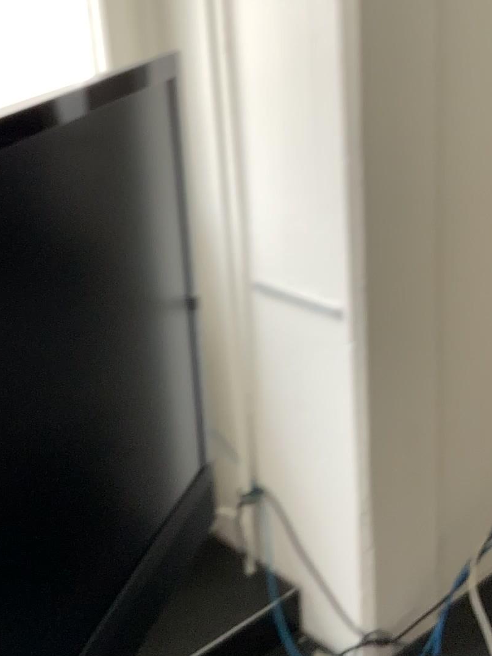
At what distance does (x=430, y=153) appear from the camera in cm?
194

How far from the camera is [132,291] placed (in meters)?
1.45

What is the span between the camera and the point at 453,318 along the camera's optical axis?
2.18 meters

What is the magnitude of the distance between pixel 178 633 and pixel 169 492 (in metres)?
0.65

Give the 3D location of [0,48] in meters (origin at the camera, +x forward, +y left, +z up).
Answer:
(2.14, 0.54, 0.61)

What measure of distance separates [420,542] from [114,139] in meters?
1.31

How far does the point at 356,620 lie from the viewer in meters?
2.21

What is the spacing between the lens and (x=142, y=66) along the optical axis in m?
1.45

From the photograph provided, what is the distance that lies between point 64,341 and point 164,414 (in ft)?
1.27

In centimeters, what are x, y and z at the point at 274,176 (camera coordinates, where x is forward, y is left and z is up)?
(195, -6, 30)

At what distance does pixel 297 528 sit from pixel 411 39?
1106 millimetres

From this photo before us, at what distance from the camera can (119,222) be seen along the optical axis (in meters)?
1.39

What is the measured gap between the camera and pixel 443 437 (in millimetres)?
2261

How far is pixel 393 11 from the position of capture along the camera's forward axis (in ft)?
5.72

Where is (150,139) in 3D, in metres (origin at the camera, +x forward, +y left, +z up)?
(1.47, 0.14, 0.28)

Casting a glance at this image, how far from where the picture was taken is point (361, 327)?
192cm
